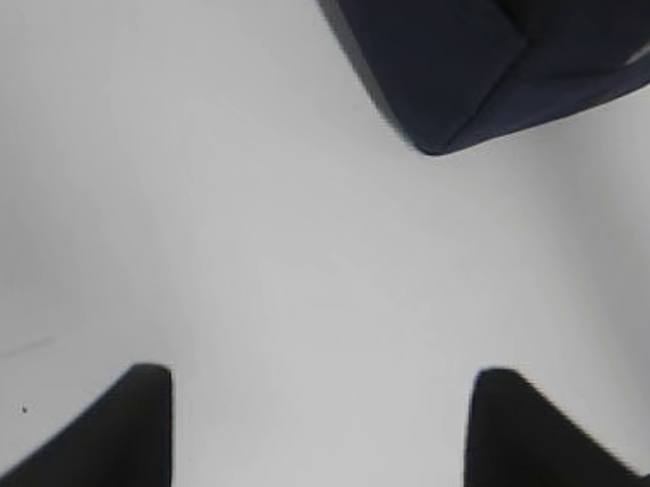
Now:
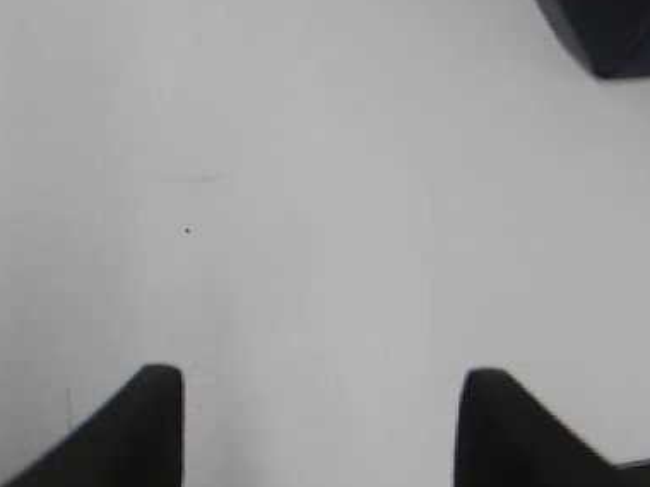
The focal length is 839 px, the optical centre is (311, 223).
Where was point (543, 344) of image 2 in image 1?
[395, 457]
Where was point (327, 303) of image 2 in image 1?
[192, 459]
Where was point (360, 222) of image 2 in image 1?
[211, 364]
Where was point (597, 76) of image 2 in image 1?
[423, 153]
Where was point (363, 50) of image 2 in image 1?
[187, 159]
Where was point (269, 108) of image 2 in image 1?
[100, 249]
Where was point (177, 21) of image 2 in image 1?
out of view
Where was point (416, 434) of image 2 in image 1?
out of view
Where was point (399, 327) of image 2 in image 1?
[263, 470]
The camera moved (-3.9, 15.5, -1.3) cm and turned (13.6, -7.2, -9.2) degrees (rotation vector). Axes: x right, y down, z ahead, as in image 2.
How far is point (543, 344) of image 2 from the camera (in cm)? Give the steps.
Same point in image 1: (395, 457)
Lens distortion: small
With the camera's turn undone = (395, 457) rotated by (-13.6, 7.2, 9.2) degrees = (457, 720)
Disparity in y = 720 - 344 = 376 px
Pixels from centre = 720 - 223 = 497 px
Depth = (focal length * move down - pixels from centre * move ahead) / disparity = (839 * 15.5 - 497 * (-1.3)) / 376 = (13004.5 - (-646.1)) / 376 = 13650.6 / 376 = 36.3 cm
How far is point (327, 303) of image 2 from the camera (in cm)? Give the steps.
Same point in image 1: (192, 459)
Lens distortion: small
With the camera's turn undone = (192, 459) rotated by (-13.6, 7.2, 9.2) degrees = (236, 672)
Disparity in y = 672 - 303 = 369 px
Pixels from centre = 672 - 223 = 449 px
Depth = (focal length * move down - pixels from centre * move ahead) / disparity = (839 * 15.5 - 449 * (-1.3)) / 369 = (13004.5 - (-583.7)) / 369 = 13588.2 / 369 = 36.8 cm
